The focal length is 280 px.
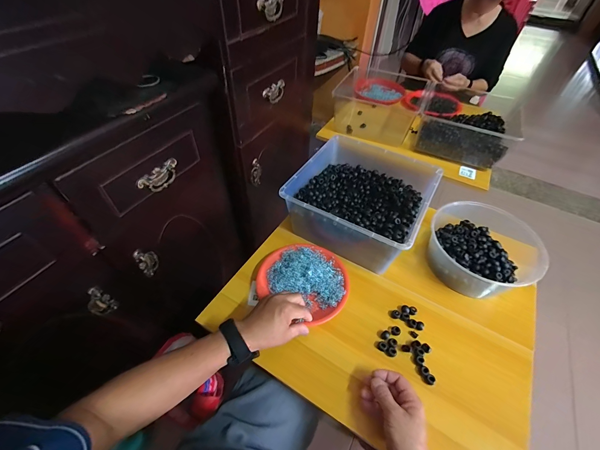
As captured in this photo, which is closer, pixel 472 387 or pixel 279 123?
pixel 472 387

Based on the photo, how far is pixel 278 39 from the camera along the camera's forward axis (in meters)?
0.634

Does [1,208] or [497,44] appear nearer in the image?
[1,208]

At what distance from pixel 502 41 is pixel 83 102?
59.43 inches

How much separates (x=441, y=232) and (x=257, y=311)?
1.550 ft

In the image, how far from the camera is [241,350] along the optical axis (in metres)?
0.453

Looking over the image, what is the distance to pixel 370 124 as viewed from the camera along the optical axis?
107.9 centimetres

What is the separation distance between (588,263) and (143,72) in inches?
69.28

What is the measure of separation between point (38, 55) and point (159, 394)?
448mm

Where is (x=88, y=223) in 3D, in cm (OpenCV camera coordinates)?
(-37.8, -0.3, 50.0)

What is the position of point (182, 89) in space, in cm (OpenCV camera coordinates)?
(-21.1, -24.3, 50.2)

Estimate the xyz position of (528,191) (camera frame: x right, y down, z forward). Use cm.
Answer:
(122.6, -17.9, 150.0)

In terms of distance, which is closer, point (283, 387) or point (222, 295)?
point (283, 387)

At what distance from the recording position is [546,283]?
1204mm

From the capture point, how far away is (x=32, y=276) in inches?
16.59

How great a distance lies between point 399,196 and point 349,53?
3.490ft

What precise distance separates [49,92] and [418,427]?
2.159 feet

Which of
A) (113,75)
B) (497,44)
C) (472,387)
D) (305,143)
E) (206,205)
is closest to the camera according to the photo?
(113,75)

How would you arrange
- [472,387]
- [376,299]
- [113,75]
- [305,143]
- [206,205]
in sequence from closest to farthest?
[113,75], [472,387], [376,299], [206,205], [305,143]

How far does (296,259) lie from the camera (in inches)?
24.69

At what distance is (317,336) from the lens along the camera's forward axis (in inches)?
21.59

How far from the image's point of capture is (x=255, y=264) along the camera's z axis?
26.12 inches

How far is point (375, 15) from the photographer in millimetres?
1395
